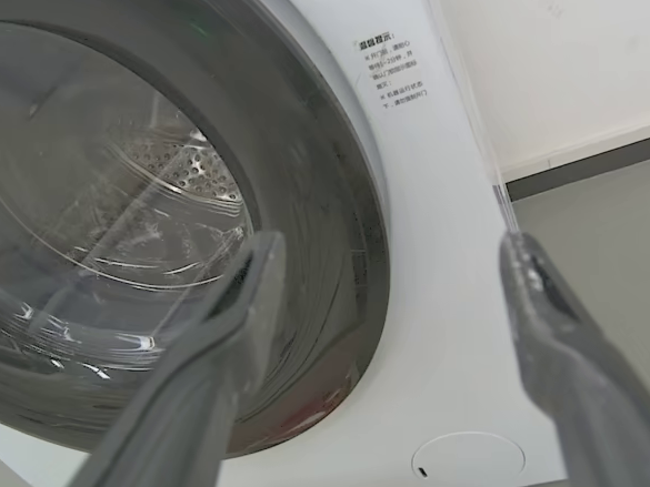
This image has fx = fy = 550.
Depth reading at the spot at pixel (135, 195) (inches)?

18.6 in.

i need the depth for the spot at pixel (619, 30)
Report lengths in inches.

33.3 in.

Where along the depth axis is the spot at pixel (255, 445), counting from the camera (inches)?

19.9 in.

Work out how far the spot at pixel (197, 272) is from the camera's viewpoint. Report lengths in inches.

19.6 in.

